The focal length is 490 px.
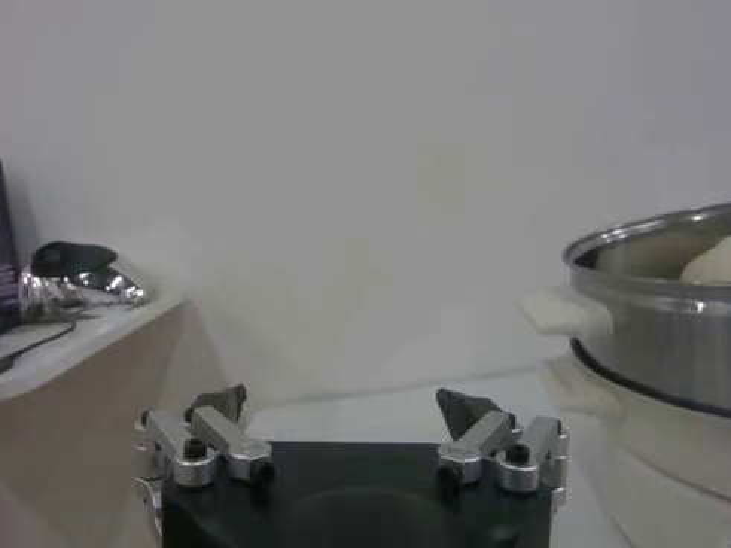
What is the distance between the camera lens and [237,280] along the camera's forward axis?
2.388 feet

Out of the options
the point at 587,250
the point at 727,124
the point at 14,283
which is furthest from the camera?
the point at 14,283

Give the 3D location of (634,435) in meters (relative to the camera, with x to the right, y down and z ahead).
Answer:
(0.176, 0.106, 0.334)

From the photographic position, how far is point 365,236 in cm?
70.1

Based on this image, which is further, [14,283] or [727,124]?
[14,283]

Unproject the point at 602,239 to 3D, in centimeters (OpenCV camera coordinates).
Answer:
(20.3, -3.0, 44.0)

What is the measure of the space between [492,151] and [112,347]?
65.1 cm

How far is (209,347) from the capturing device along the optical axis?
749 millimetres

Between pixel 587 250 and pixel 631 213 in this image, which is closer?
pixel 587 250

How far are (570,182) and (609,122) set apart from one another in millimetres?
86

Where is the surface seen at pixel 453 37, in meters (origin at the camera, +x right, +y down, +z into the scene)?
(0.114, -0.309, 0.652)

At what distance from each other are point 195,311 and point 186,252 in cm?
9.3

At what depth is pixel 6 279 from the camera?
0.71m

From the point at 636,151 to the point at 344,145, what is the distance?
0.38 meters

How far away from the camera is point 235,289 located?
0.73 m

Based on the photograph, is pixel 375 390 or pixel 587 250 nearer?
pixel 587 250

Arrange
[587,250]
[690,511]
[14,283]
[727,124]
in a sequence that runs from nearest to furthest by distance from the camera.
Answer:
[690,511] → [587,250] → [727,124] → [14,283]

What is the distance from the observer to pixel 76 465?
2.659ft

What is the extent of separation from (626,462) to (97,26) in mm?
833

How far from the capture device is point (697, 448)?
29.4 centimetres

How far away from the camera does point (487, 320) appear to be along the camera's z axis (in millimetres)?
707

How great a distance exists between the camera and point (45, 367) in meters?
0.44

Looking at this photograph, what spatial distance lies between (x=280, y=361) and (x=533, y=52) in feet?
1.81
